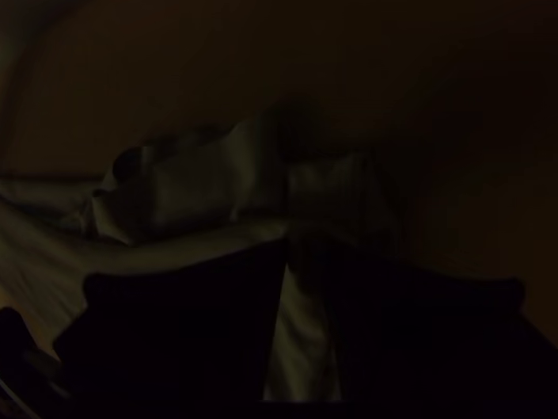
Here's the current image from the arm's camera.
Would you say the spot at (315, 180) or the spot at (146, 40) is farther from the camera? the spot at (146, 40)
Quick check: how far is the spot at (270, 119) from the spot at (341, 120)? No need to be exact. about 0.05m
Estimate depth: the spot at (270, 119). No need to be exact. about 0.12m
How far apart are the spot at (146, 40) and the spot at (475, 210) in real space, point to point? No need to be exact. about 0.26m
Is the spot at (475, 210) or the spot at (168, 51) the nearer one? the spot at (475, 210)
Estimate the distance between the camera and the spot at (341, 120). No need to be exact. about 0.14m
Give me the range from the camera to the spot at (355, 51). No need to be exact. about 0.14m
